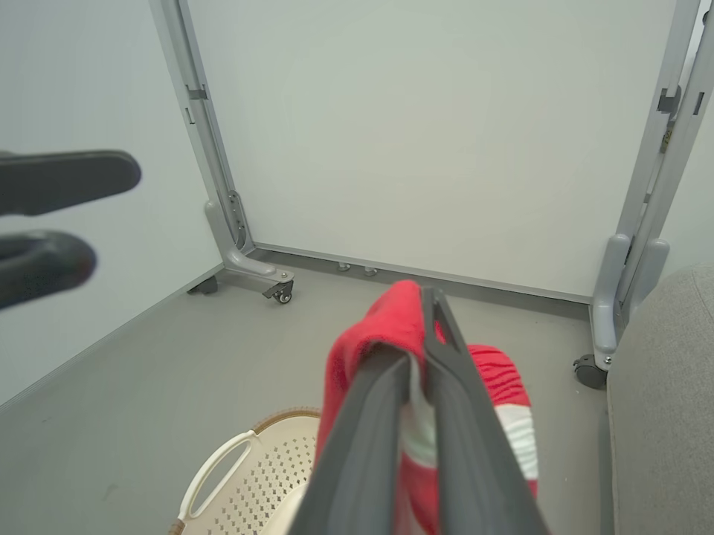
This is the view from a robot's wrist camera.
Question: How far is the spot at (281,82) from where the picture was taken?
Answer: 83.4 cm

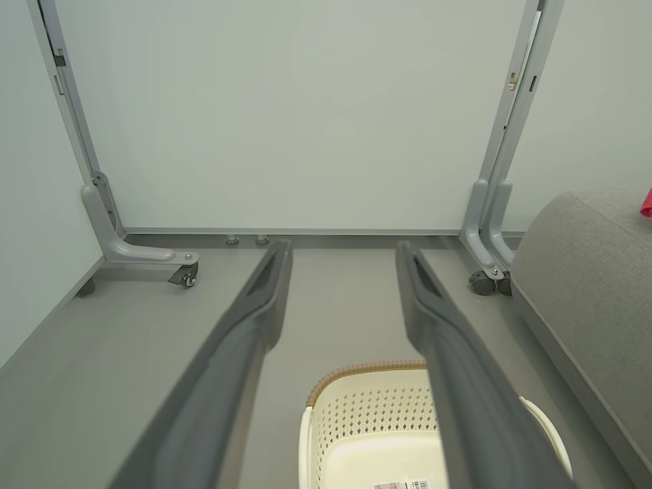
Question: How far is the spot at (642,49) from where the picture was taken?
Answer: 69.9 cm

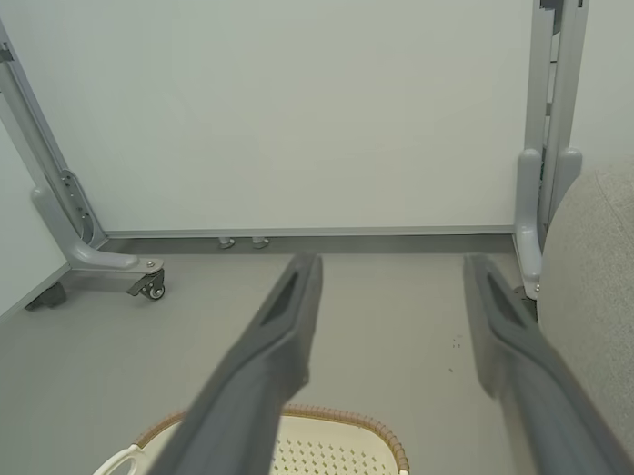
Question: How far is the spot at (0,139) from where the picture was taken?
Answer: 85.9 cm

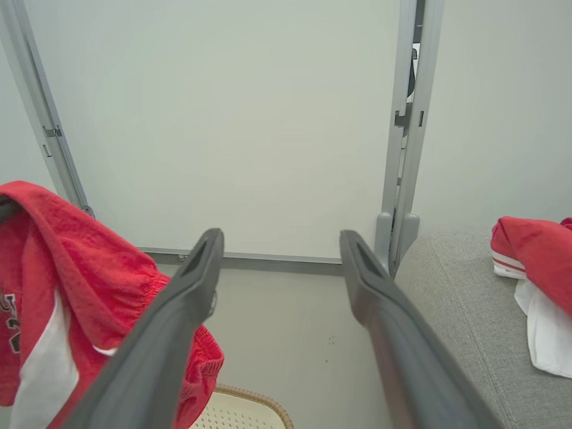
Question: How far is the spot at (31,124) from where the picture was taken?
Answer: 72.6 cm

